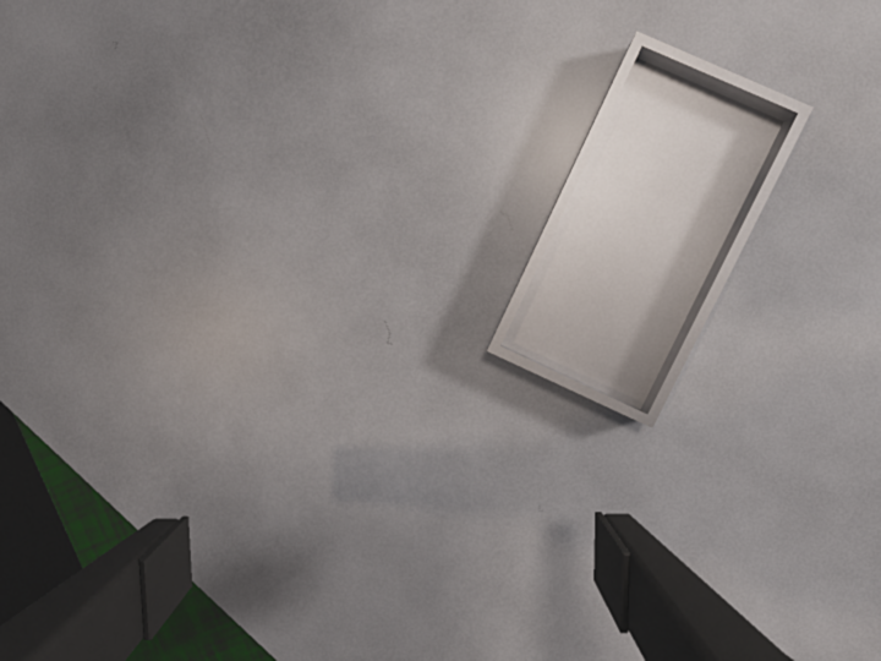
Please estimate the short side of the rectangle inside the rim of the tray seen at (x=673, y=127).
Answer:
1.8 inches
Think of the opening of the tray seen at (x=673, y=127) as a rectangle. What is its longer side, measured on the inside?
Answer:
3.6 inches
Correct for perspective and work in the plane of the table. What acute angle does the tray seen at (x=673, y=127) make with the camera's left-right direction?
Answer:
65°
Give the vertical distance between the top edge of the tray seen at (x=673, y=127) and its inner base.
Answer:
0.3 inches
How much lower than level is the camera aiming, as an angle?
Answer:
84°
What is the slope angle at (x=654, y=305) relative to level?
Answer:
0°
